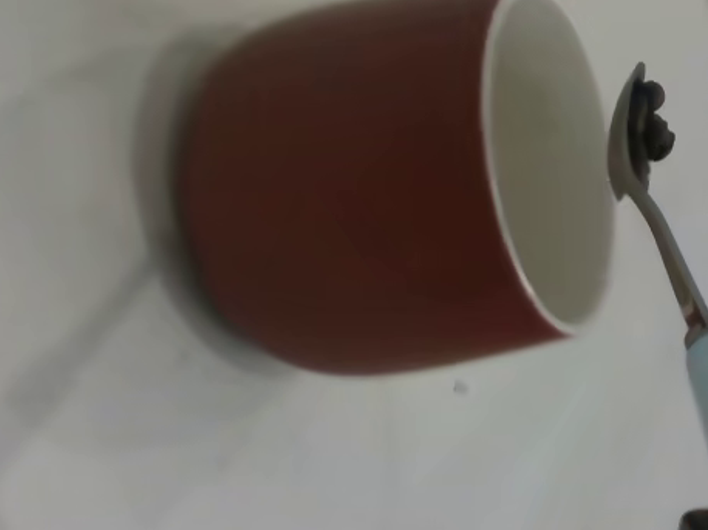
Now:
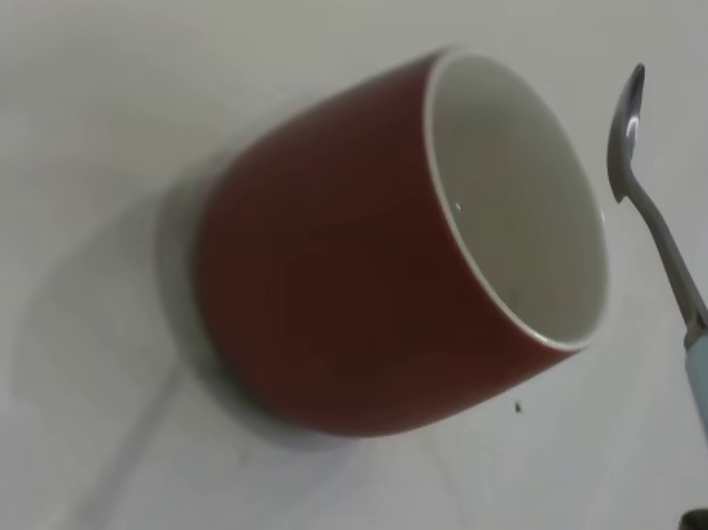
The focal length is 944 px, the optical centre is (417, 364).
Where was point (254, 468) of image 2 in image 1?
[190, 375]
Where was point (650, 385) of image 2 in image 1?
[579, 402]
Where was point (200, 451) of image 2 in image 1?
[139, 340]
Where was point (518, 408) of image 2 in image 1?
[460, 389]
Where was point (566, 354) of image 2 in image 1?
[557, 335]
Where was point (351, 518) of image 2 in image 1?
[276, 455]
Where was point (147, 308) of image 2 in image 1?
[120, 168]
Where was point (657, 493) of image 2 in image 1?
[562, 510]
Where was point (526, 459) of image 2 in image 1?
[454, 442]
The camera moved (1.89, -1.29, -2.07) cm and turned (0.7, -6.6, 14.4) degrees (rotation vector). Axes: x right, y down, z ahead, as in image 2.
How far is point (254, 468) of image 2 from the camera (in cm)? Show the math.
Match in image 1: (190, 375)
Lens distortion: small
Corrected for the turn = (190, 375) rotated by (-0.7, 6.6, -14.4) degrees = (312, 428)
Parallax in x = 312 - 254 = 58 px
Pixels from centre = 312 - 417 = -105 px
Depth = (focal length * move right - pixels from centre * move ahead) / parallax = (944 * 1.89 - (-105) * (-2.07)) / 58 = (1784.16 - 217.35) / 58 = 1566.81 / 58 = 27.0 cm
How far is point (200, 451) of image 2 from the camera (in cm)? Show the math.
Match in image 1: (139, 340)
Lens distortion: small
Corrected for the turn = (139, 340) rotated by (-0.7, 6.6, -14.4) degrees = (257, 407)
Parallax in x = 257 - 200 = 57 px
Pixels from centre = 257 - 417 = -160 px
Depth = (focal length * move right - pixels from centre * move ahead) / parallax = (944 * 1.89 - (-160) * (-2.07)) / 57 = (1784.16 - 331.2) / 57 = 1452.96 / 57 = 25.5 cm
